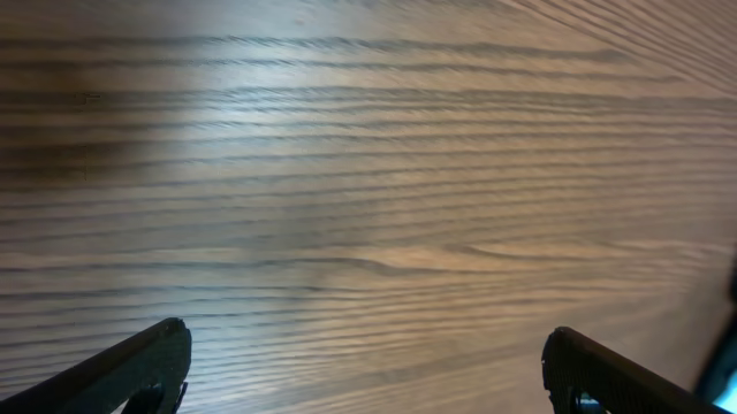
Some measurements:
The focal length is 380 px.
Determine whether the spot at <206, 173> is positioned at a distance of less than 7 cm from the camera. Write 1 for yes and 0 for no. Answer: 0
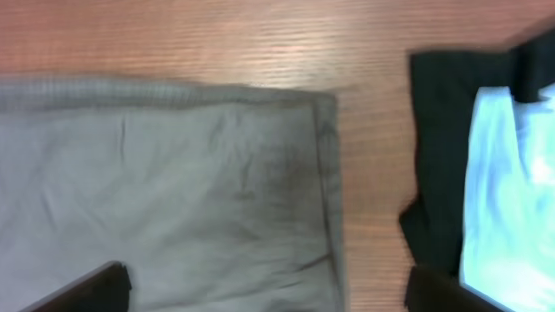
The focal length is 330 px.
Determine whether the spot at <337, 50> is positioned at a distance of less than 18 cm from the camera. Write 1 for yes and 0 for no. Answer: 0
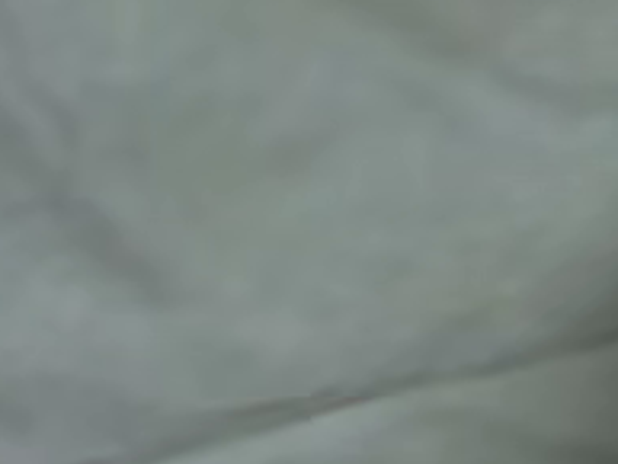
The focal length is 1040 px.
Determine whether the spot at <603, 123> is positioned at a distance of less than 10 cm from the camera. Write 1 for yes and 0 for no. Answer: 0
